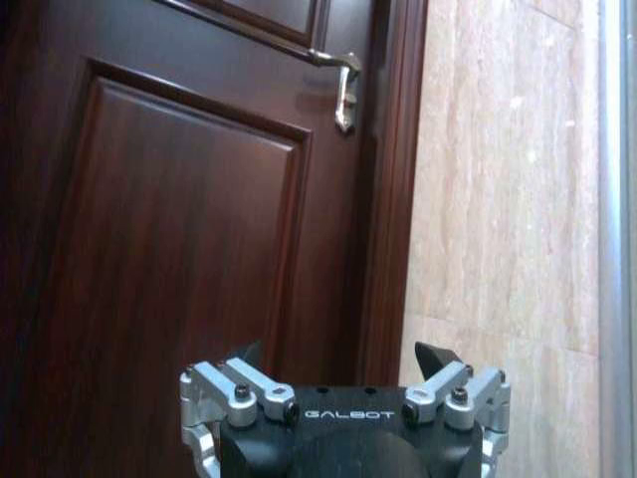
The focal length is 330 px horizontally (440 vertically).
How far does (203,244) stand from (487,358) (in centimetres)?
56.2

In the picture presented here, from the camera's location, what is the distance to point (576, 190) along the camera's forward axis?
2.359ft

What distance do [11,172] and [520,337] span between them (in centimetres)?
95.2

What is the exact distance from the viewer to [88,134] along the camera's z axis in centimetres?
59.2

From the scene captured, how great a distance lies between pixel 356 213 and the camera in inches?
26.85

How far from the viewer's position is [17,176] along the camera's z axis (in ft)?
1.816

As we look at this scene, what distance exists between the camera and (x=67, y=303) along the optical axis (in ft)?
1.800

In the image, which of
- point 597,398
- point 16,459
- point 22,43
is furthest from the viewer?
point 597,398

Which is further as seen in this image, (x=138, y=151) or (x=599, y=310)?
(x=599, y=310)

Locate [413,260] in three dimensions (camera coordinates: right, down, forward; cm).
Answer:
(16.8, 2.4, 60.4)

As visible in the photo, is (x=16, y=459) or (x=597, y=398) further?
(x=597, y=398)

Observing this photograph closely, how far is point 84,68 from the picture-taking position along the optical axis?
0.603m

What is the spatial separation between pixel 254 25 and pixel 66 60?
1.172 feet

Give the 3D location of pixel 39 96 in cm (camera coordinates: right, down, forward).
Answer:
(-51.0, -19.8, 57.8)

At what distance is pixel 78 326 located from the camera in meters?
0.548

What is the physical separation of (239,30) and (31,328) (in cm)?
56.2

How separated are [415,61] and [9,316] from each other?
0.804 m

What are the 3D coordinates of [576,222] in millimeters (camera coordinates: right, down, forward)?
(556, -34, 707)

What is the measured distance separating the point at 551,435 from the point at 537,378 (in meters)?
0.081

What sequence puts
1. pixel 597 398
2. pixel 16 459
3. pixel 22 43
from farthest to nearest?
pixel 597 398 > pixel 22 43 > pixel 16 459

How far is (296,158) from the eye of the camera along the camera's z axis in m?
0.687

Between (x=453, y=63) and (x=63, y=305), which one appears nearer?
(x=63, y=305)

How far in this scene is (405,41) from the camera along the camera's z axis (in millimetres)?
665
